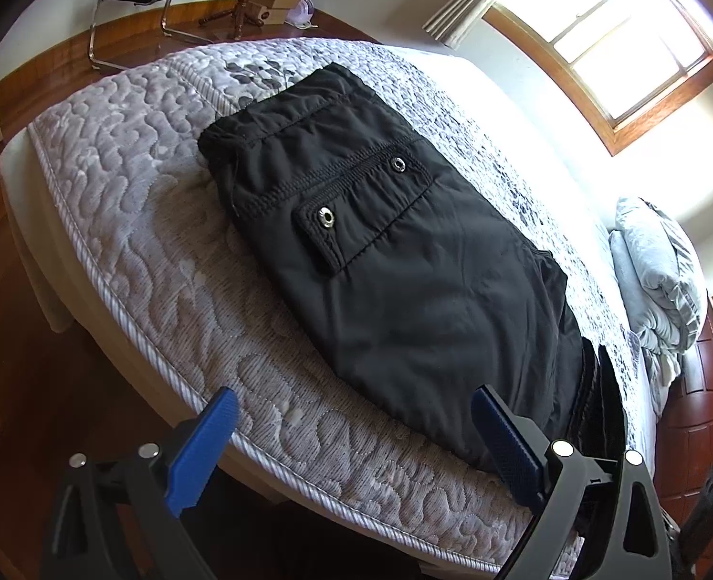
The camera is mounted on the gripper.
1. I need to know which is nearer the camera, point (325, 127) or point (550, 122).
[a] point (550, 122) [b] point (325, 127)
[b]
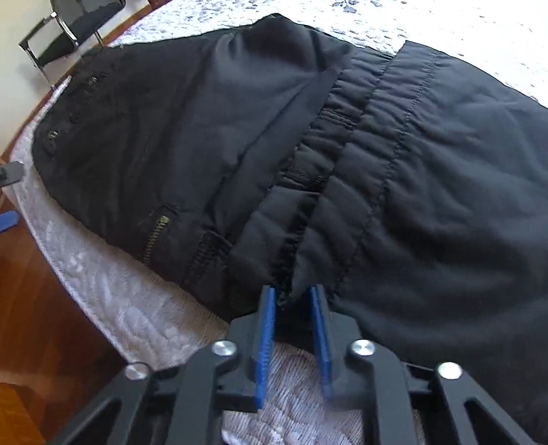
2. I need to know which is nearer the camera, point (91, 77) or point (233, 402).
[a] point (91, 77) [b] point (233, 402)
[b]
